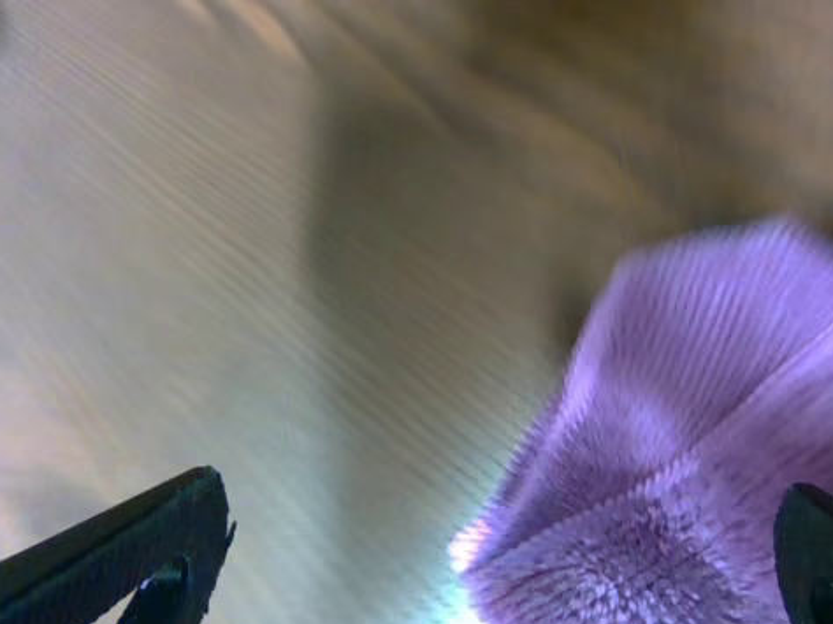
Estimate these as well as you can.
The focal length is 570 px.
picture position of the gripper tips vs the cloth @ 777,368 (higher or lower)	lower
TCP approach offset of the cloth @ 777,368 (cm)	4
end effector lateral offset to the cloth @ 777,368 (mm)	64 to the right
